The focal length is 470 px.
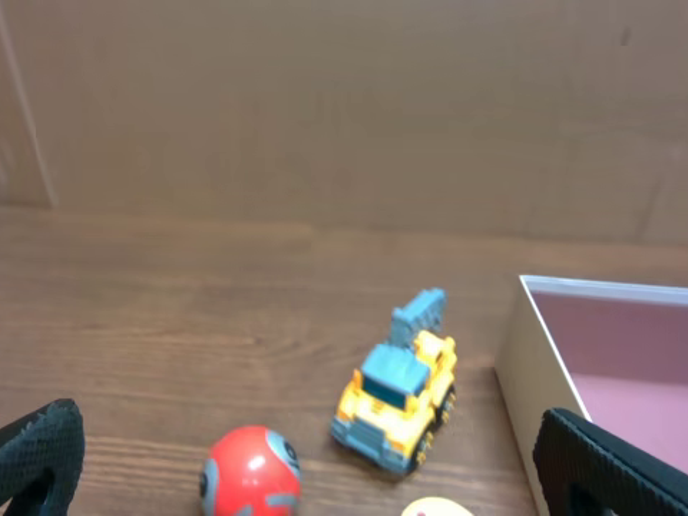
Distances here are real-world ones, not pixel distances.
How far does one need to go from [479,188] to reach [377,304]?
233 mm

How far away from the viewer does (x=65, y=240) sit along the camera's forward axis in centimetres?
57.0

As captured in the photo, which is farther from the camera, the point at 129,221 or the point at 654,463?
the point at 129,221

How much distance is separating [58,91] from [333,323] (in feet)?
1.497

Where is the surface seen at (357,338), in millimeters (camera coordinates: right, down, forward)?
(12, 76, 437)

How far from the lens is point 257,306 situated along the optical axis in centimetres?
47.0

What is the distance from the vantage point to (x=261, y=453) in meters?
0.252

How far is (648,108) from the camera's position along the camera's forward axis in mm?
561

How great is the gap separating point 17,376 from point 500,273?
1.636 ft

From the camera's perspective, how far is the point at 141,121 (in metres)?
0.577

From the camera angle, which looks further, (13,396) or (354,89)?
(354,89)

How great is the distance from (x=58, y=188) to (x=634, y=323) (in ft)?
2.269

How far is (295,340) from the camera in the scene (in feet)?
1.405

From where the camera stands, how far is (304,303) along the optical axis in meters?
0.481

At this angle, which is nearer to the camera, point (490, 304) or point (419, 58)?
point (490, 304)

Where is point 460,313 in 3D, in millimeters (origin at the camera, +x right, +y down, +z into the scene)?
(118, 56, 483)

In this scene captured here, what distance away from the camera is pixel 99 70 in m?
0.547

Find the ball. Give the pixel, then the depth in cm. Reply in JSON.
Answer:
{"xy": [251, 470], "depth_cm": 24.5}
